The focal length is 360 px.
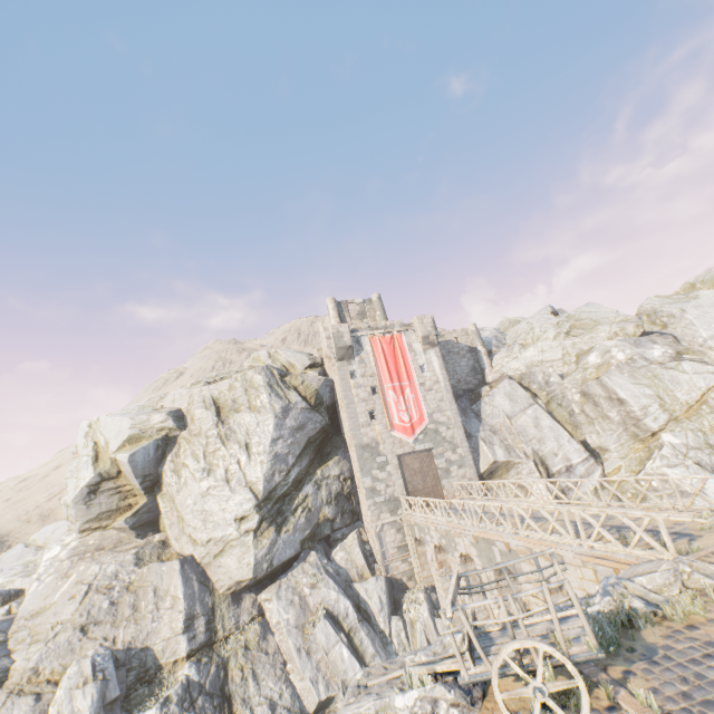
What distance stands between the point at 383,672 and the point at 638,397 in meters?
27.1

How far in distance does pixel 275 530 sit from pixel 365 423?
30.6 ft

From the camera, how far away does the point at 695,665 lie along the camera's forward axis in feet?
18.1

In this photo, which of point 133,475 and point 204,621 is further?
point 133,475

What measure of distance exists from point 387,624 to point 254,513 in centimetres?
1018

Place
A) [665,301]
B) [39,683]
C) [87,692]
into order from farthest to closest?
1. [665,301]
2. [39,683]
3. [87,692]

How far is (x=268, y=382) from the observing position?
1071 inches

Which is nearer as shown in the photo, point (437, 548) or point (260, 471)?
point (437, 548)

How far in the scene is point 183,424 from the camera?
26.9 meters

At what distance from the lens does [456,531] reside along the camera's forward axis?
17.9 metres

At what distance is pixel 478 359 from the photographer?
3450 centimetres

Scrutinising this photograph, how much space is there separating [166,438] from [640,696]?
1091 inches

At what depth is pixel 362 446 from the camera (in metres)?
26.0

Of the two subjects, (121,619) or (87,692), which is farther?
(121,619)

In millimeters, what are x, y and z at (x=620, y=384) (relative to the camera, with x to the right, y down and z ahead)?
(19493, 2019, 26375)

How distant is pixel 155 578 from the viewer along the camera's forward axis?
21016 mm

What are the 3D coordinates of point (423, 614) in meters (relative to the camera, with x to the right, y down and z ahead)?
(3.96, 15.33, 21.28)

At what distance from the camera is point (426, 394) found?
2872cm

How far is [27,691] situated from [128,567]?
6.04 m

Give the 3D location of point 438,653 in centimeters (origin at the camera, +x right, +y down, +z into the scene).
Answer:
(157, 566, 682)

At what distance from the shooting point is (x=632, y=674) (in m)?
5.65

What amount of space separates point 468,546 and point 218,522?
49.2 ft

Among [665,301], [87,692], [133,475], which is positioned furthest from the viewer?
[665,301]
